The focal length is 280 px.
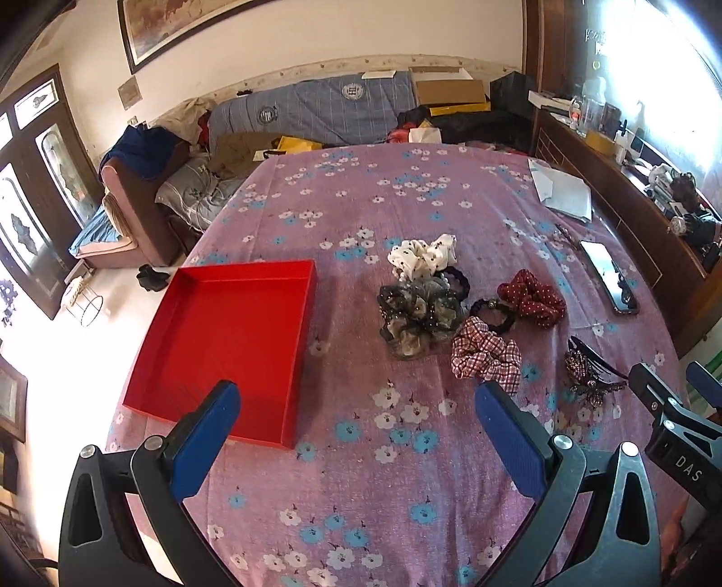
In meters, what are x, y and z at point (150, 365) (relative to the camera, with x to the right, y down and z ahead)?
(-0.298, 0.091, 0.306)

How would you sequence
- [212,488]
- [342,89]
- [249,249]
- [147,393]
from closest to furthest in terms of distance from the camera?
[212,488] → [147,393] → [249,249] → [342,89]

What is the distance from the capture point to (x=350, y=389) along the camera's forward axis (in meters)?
0.288

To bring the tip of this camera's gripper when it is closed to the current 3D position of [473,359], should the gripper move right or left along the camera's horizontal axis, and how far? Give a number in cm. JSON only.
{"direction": "right", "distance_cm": 11.6}

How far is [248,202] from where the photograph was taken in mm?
554

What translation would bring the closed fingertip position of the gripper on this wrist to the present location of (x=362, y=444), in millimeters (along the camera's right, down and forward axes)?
(3, 107, 119)

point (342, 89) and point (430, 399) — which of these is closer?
point (430, 399)

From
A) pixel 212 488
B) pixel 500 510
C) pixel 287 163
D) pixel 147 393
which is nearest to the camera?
pixel 500 510

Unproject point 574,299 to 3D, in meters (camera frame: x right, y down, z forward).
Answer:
(0.318, -0.004, 0.320)

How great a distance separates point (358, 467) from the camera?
0.772 ft

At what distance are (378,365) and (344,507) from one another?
0.521 feet

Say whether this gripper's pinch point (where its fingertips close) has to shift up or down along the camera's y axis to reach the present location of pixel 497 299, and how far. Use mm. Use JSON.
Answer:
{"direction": "up", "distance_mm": 38}

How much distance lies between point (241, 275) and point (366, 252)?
0.631 feet

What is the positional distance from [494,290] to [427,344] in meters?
0.142

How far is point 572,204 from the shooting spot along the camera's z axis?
1.466ft

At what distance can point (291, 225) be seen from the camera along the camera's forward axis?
0.482 m

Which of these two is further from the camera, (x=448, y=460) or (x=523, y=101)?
(x=523, y=101)

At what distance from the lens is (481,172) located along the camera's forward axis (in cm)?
55.0

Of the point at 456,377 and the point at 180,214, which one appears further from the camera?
the point at 180,214

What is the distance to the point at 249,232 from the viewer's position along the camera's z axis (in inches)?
19.12

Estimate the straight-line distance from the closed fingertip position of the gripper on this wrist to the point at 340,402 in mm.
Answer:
166

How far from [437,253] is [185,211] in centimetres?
162.9

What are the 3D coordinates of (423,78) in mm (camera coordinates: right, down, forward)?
(364, -1262, 1162)

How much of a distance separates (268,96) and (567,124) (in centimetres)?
171.6

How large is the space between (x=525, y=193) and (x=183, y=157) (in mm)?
2055

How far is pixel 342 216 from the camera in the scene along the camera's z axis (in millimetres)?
481

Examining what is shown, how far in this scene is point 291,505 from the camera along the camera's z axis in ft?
0.694
